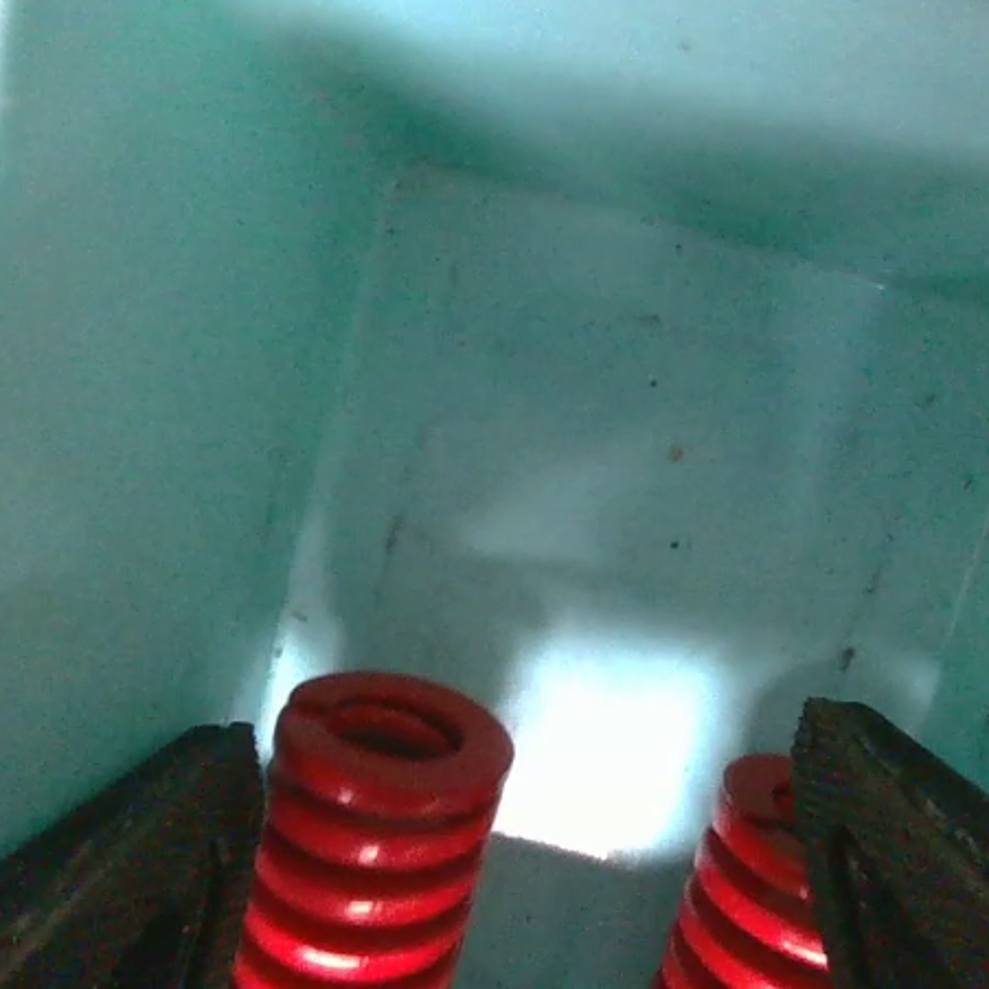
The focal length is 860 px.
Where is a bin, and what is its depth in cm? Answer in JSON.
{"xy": [648, 343], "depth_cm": 11.3}
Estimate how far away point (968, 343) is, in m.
0.111
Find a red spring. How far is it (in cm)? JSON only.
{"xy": [389, 770], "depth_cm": 9.4}
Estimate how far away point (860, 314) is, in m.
0.112
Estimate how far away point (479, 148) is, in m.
0.098
